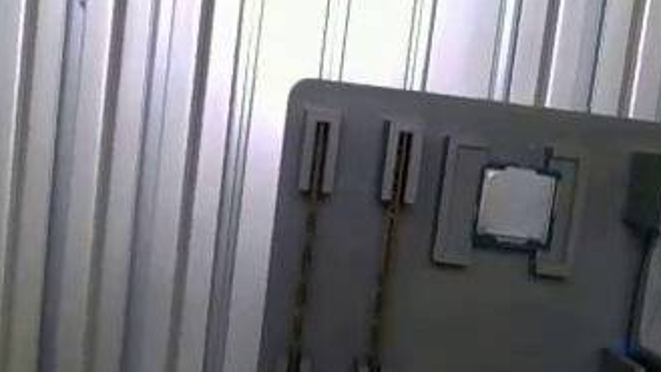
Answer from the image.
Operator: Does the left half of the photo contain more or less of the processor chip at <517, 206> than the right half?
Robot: Less.
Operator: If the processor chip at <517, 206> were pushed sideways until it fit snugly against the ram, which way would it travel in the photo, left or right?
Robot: Left.
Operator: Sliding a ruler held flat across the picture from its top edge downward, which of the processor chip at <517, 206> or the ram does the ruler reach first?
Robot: The processor chip.
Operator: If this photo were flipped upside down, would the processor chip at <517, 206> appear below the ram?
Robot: Yes.
